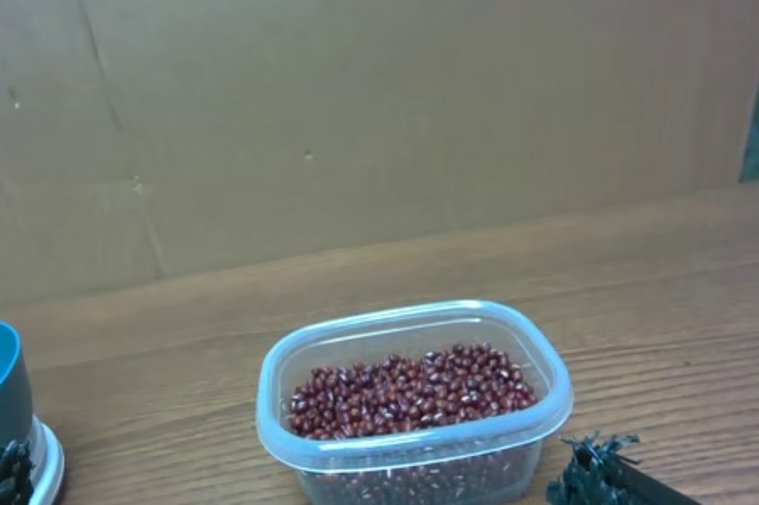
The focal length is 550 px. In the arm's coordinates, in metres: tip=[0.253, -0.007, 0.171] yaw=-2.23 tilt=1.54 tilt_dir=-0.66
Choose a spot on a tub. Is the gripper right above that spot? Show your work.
Tub: pixel (414, 461)
Spot straight below the gripper: below the image
Gap right in the image ≈ 0.032 m
Gap up in the image ≈ 0.117 m
Image right, in the arm's axes = (cos(yaw), sin(yaw)) = (cos(-2.23), sin(-2.23)) = (-0.612, -0.790)
Image up, in the arm's axes = (-sin(yaw), cos(yaw)) = (0.790, -0.612)
Move = gap right × image right + gap up × image up = 0.032 × (-0.612, -0.790) + 0.117 × (0.790, -0.612) = (0.073, -0.097) m
Target = tip + move = (0.253, -0.007) + (0.073, -0.097) = (0.326, -0.104) m
Distance to move = √(0.073² + (-0.097)²) = 0.121 m
Lined up (within 0.02 m)? 0.121 ≥ 0.02, so no
